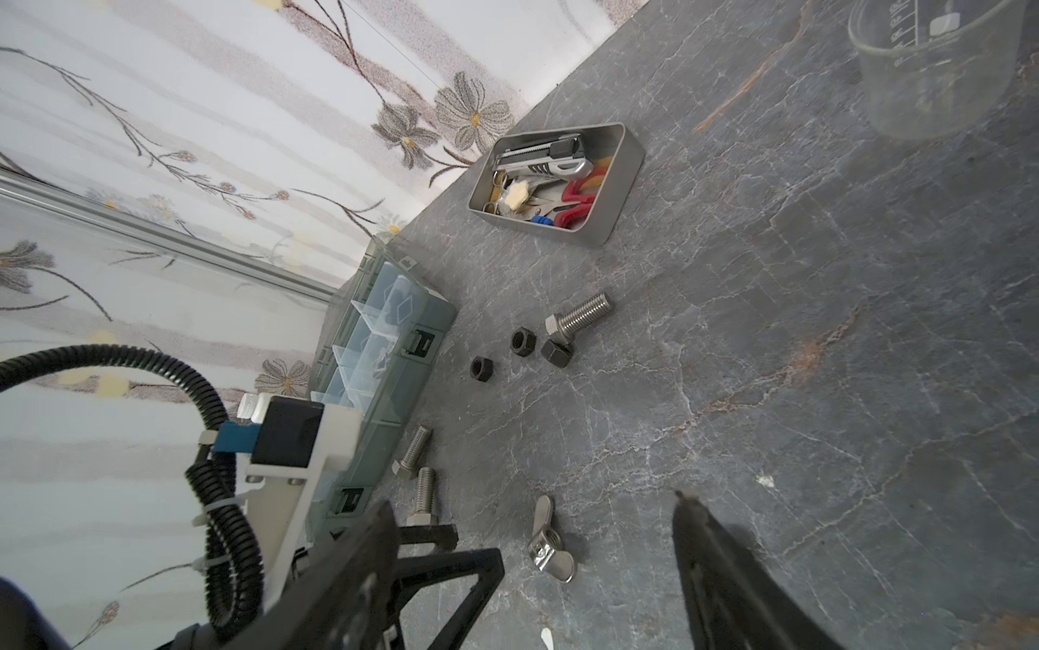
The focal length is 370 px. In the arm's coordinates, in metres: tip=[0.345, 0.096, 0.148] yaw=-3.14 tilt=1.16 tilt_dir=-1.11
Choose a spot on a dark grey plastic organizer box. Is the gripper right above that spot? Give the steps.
Dark grey plastic organizer box: pixel (597, 134)
Spot straight below the gripper: (731, 522)
Error right in the image ≈ -0.029 m
Error up in the image ≈ 0.269 m
Image right, in the arm's axes = (cos(yaw), sin(yaw)) = (cos(-3.14), sin(-3.14)) = (-1.000, -0.002)
Image up, in the arm's axes = (-sin(yaw), cos(yaw)) = (0.002, -1.000)
Move = error right · image right + error up · image up = -0.029 · (-1.000, -0.002) + 0.269 · (0.002, -1.000) = (0.030, -0.269) m
New position = tip + move = (0.345, 0.096) + (0.030, -0.269) = (0.375, -0.173) m
Distance to move = √(0.030² + (-0.269)²) = 0.271 m
Lined up (within 0.02 m)? 0.271 ≥ 0.02, so no
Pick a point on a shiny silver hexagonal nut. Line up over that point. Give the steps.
Shiny silver hexagonal nut: pixel (406, 472)
Spot straight below the gripper: (731, 522)
Error right in the image ≈ -0.295 m
Error up in the image ≈ 0.044 m
Image right, in the arm's axes = (cos(yaw), sin(yaw)) = (cos(-3.14), sin(-3.14)) = (-1.000, -0.002)
Image up, in the arm's axes = (-sin(yaw), cos(yaw)) = (0.002, -1.000)
Move = error right · image right + error up · image up = -0.295 · (-1.000, -0.002) + 0.044 · (0.002, -1.000) = (0.295, -0.043) m
New position = tip + move = (0.345, 0.096) + (0.295, -0.043) = (0.640, 0.053) m
Distance to move = √(0.295² + (-0.043)²) = 0.298 m
Lined up before moving (within 0.02 m)? 0.298 ≥ 0.02, so no
